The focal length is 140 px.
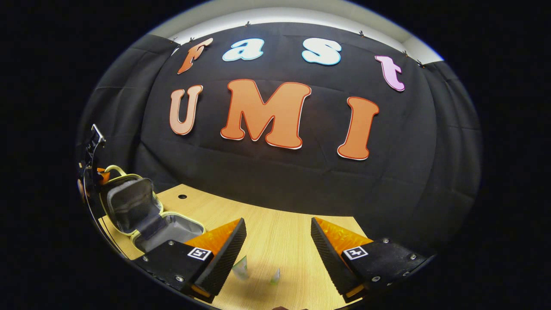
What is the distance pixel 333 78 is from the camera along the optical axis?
0.467m

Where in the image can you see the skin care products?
(241, 268)

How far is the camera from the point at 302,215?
27.26 inches

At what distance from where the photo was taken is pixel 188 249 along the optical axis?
0.201 feet

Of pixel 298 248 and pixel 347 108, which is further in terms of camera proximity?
pixel 347 108

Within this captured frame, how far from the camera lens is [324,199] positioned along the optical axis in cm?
64.2

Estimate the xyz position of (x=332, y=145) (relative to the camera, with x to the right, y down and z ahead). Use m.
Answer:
(0.234, -0.065, 0.552)

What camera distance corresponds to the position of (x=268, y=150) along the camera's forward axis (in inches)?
23.47

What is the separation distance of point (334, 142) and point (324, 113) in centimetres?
14.4

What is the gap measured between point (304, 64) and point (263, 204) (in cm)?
80.5

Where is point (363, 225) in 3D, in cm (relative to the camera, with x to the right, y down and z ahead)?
(53.3, 46.6, 64.2)

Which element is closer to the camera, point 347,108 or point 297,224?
point 347,108

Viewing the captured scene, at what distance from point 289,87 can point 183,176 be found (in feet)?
2.707

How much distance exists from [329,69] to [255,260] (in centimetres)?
89.9

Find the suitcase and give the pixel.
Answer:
(149, 224)

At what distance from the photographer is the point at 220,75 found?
1.731 feet

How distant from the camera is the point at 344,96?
482 millimetres

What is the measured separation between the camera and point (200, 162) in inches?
26.54

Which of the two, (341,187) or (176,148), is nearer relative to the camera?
(341,187)
